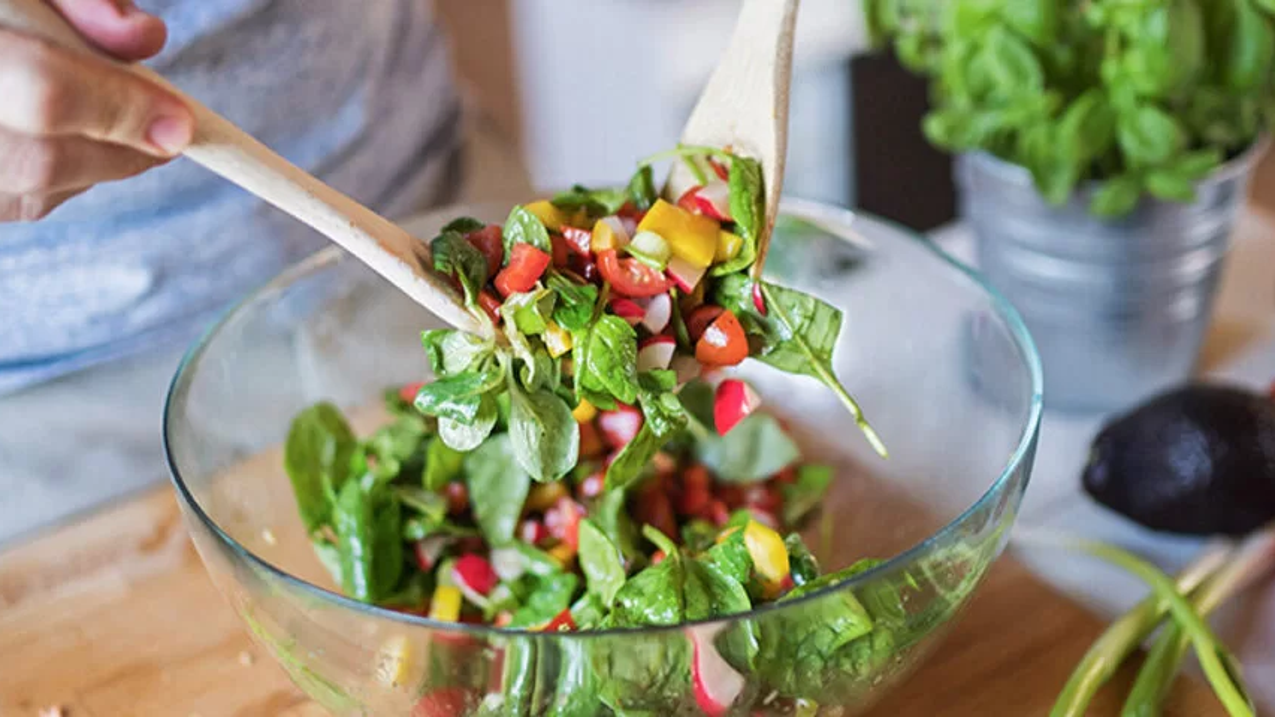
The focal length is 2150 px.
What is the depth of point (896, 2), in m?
0.822
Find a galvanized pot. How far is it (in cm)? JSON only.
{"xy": [1105, 277], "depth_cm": 82.2}
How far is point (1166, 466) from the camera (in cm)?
76.1
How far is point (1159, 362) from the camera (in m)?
0.844
